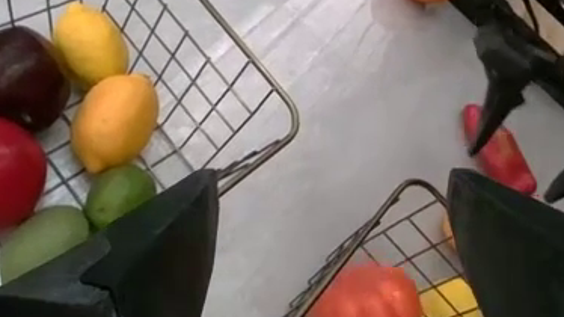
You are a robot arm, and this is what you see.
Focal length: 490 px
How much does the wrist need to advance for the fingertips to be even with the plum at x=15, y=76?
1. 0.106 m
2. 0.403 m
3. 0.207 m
3
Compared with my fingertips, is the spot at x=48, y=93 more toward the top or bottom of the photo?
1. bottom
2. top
2
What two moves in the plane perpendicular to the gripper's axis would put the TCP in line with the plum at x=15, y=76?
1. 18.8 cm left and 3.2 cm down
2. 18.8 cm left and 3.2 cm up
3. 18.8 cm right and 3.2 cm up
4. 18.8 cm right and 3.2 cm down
1
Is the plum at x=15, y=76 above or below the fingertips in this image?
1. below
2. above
2
